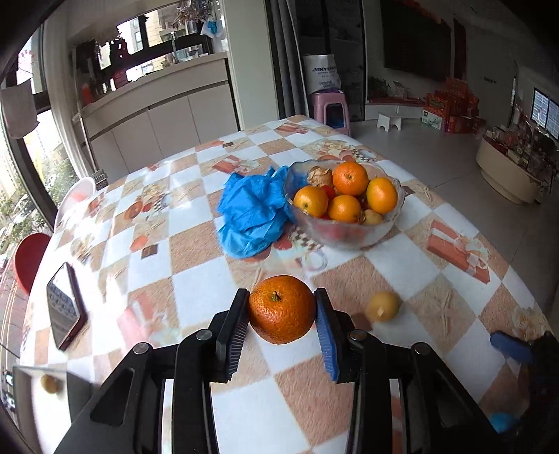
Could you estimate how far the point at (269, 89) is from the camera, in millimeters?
1170 mm
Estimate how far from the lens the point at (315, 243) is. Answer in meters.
0.223 m
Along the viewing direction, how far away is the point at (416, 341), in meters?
0.139 m
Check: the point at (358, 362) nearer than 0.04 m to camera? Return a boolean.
False
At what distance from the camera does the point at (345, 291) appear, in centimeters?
18.1 cm
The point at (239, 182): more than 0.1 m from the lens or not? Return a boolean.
True
